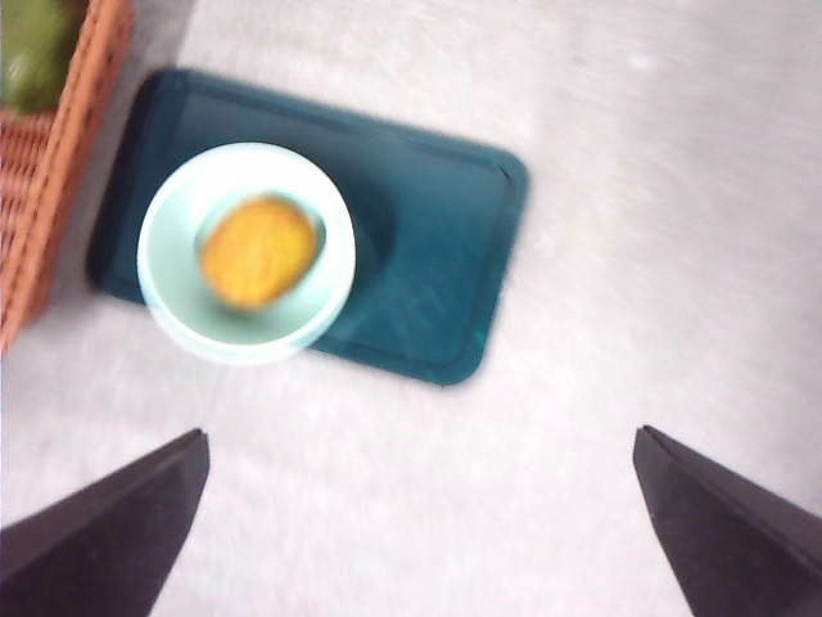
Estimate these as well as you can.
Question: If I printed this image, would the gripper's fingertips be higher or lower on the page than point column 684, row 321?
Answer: lower

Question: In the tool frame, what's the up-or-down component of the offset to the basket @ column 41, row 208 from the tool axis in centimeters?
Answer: up: 0.5

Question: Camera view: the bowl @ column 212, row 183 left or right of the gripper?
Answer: left

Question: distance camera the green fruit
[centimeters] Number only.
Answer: 33.4

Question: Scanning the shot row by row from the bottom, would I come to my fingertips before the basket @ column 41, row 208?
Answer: yes

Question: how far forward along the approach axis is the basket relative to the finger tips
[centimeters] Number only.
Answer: 22.2

